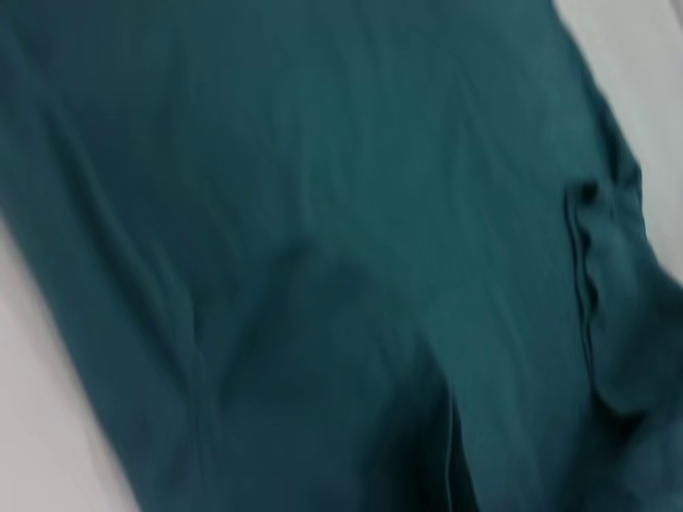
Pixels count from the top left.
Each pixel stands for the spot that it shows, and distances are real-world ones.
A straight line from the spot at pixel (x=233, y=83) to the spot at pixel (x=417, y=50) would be 151 mm long.
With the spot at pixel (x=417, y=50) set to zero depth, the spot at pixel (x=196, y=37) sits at -112 mm.
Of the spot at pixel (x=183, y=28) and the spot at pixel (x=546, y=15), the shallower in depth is the spot at pixel (x=183, y=28).
